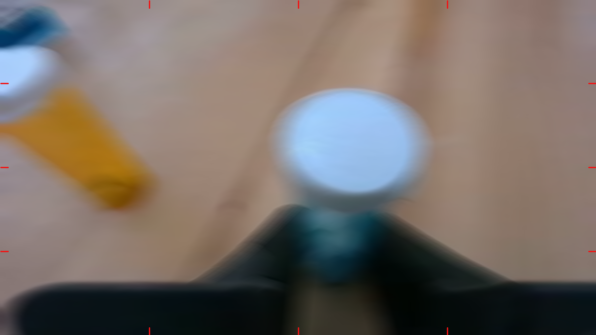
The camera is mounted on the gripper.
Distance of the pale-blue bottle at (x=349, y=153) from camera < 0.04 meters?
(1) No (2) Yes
1
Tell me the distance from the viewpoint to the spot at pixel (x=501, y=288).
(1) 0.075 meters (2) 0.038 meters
2
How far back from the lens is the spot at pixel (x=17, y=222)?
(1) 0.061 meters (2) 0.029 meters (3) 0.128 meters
3
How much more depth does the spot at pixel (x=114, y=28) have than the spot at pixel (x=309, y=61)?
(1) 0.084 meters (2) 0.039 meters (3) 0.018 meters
2
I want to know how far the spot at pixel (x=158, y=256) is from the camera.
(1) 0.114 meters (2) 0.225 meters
1
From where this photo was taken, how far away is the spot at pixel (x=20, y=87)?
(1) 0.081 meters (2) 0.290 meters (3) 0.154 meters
1
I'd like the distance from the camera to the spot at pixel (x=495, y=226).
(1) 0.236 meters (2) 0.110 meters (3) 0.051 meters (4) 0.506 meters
2
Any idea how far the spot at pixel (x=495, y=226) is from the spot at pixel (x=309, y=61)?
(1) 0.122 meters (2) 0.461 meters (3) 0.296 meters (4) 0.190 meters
1
